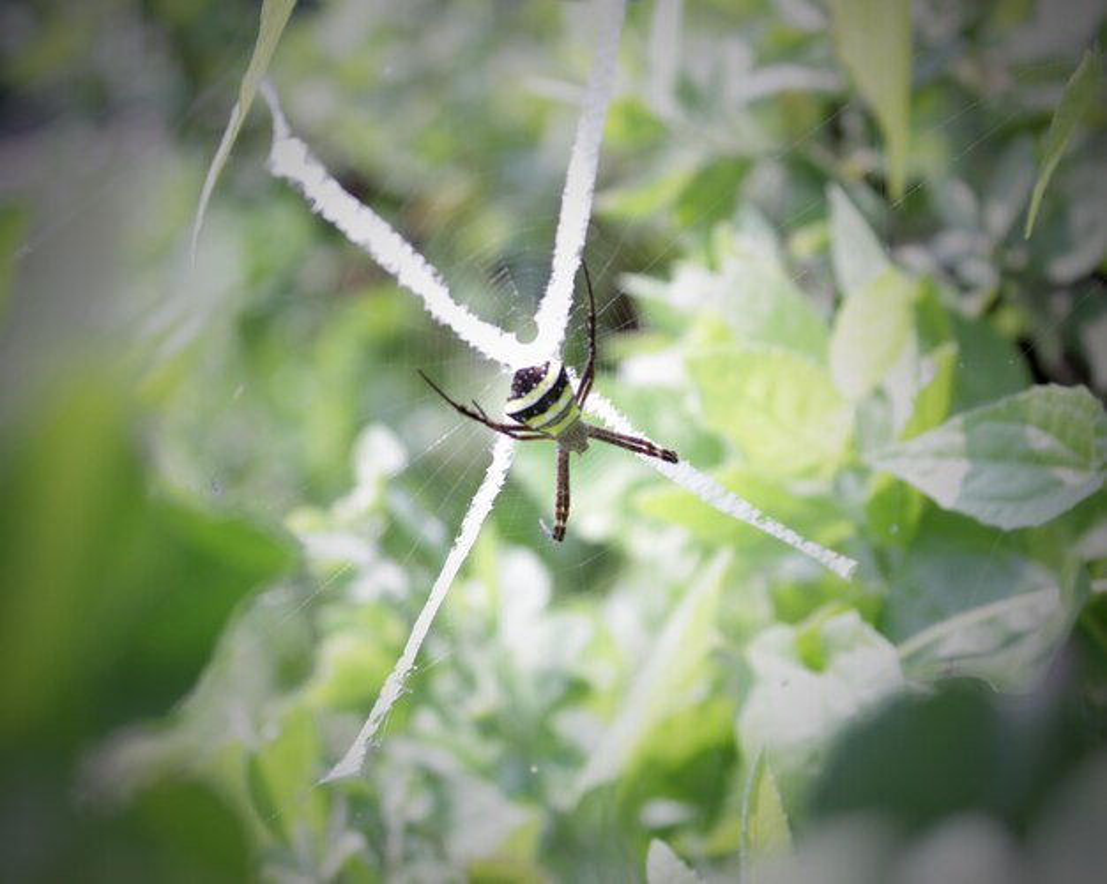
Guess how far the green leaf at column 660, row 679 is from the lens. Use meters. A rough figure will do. 0.22 meters
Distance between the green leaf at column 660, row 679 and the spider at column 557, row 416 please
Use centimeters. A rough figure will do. 4 centimeters
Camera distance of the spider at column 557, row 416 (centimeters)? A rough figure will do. 23 centimeters
